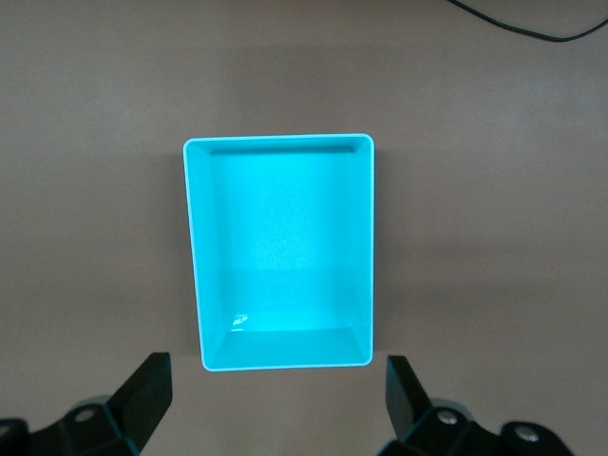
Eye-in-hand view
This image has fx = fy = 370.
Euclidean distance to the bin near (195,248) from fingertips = 0.353 metres
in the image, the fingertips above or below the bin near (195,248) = below
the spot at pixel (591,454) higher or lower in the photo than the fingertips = lower
